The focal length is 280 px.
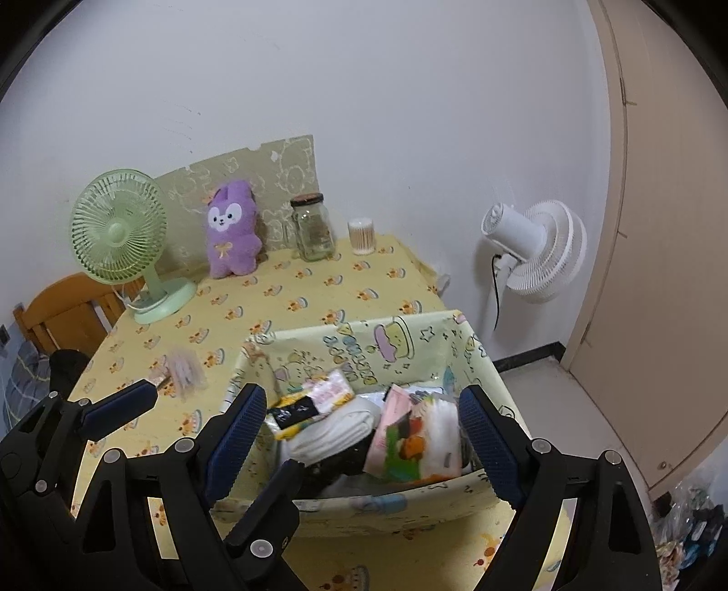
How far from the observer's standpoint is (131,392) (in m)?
0.11

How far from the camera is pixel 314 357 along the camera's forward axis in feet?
0.81

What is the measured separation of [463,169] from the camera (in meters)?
0.65

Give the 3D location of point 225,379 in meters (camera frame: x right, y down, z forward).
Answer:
(-0.181, 0.088, 0.335)

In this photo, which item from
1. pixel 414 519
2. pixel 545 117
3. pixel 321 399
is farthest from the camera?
pixel 545 117

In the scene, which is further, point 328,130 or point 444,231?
point 444,231

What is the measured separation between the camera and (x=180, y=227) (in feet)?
2.00

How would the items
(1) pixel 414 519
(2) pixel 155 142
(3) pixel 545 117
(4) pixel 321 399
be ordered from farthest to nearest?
1. (3) pixel 545 117
2. (2) pixel 155 142
3. (4) pixel 321 399
4. (1) pixel 414 519

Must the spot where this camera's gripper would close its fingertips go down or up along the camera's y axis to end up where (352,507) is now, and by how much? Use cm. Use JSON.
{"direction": "down", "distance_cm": 6.1}

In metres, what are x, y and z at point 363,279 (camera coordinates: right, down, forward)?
(0.003, -0.061, 0.514)

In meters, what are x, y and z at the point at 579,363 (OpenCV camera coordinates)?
(1.034, 0.237, 1.020)

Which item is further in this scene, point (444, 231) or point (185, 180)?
point (444, 231)

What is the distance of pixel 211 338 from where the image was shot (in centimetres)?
41.2

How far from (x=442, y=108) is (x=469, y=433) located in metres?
0.75

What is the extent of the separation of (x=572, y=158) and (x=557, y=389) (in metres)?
1.00

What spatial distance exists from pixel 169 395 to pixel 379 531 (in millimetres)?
322

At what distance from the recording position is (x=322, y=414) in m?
0.20

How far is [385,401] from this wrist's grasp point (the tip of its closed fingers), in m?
0.13

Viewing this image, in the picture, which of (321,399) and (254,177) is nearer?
(321,399)

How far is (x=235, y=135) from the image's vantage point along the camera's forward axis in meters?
0.52

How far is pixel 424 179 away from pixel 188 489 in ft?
2.47

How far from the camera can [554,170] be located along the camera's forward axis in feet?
2.19

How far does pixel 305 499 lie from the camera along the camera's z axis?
18.6 centimetres

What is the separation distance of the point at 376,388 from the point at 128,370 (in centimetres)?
42.8

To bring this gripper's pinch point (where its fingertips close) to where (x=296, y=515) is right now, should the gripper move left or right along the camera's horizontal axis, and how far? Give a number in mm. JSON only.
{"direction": "left", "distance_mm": 25}

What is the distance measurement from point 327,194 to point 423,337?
1.730 feet

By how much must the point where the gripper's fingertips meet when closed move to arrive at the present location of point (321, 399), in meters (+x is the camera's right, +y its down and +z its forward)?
(-0.031, 0.028, 0.073)
